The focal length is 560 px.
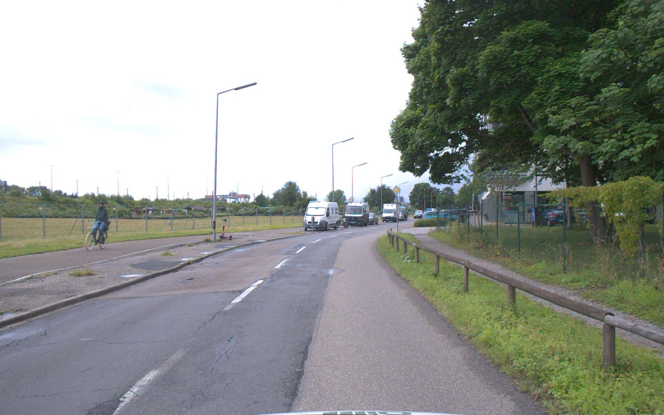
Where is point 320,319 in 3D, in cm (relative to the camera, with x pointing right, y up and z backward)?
(-24, -153, -779)

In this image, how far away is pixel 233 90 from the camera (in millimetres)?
32969

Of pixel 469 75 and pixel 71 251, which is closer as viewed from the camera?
pixel 469 75

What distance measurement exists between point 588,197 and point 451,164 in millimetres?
16478

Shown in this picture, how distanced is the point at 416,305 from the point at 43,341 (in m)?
5.35

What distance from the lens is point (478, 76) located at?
1708cm

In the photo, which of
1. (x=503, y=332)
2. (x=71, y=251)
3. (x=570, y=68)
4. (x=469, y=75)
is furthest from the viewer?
(x=71, y=251)

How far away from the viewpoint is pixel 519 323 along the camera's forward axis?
6768 millimetres

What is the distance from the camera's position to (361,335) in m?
6.78

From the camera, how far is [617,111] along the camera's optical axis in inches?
521

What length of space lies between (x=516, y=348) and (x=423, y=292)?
486 centimetres

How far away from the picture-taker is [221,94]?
33.1 metres

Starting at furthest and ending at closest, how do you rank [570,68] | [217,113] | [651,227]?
[217,113] > [570,68] > [651,227]

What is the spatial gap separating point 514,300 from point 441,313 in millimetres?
1211

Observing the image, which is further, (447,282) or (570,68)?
(570,68)

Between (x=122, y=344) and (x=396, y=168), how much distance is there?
20731 mm

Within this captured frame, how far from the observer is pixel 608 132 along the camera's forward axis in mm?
14564

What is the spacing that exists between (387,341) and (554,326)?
201 centimetres

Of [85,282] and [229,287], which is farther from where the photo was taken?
[85,282]

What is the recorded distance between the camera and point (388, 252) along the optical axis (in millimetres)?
18880

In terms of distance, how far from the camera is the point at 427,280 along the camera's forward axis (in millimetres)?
11222

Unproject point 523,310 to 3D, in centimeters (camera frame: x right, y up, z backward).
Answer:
(240, -130, -720)

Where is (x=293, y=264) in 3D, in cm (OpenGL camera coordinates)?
(-130, -170, -1642)
